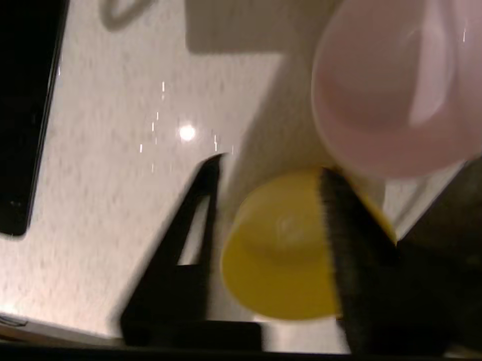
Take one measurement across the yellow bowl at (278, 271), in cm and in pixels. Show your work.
True size: about 10.6 cm
Endpoints: (268, 182), (285, 320)
Size in the image = sqrt((285 - 268)^2 + (320 - 182)^2) = 139 px
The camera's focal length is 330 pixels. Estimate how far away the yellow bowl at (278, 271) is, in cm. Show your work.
Distance from the camera = focal length * true size / size in the image = 330 * 10.6 / 139 = 25.2 cm
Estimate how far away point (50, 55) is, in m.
0.205
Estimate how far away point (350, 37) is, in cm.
21.6
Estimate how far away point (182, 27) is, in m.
0.204
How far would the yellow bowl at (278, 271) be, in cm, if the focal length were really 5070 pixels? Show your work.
Distance from the camera = focal length * true size / size in the image = 5070 * 10.6 / 139 = 386.6 cm
